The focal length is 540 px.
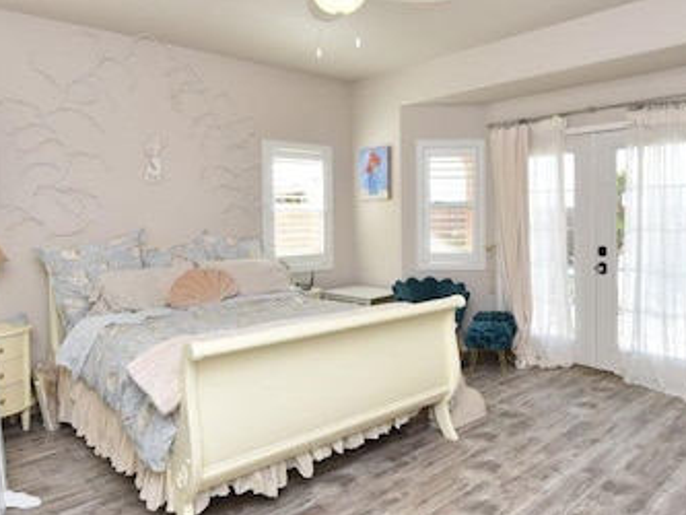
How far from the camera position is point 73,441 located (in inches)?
140

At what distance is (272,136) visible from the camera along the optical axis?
507 cm

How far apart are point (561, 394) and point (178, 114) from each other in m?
3.77

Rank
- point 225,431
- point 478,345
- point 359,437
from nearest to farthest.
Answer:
point 225,431 → point 359,437 → point 478,345

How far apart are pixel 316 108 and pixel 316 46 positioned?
1039 mm

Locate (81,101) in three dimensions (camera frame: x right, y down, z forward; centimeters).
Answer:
(-190, -116, 407)

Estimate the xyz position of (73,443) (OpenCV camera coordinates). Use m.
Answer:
(-1.63, 1.12, 3.52)

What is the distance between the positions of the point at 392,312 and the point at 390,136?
8.98 feet

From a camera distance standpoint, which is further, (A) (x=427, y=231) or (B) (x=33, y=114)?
(A) (x=427, y=231)

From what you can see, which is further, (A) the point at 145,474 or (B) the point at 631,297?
(B) the point at 631,297

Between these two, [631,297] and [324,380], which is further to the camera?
[631,297]

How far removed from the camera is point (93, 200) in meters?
4.18

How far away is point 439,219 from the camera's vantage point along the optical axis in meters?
5.17

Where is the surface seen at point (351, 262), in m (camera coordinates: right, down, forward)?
(0.11, 0.04, 5.72)

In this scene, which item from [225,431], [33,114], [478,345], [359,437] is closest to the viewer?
[225,431]

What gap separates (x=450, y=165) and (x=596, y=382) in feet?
7.53

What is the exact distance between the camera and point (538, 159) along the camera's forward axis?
460cm

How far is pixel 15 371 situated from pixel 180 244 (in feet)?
4.85

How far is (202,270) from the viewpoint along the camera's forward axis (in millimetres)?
4084

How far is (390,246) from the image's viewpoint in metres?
5.30

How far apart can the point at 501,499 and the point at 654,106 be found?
3.00 m

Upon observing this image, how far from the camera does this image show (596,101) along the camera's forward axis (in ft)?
13.8

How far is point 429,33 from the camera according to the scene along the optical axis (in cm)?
402
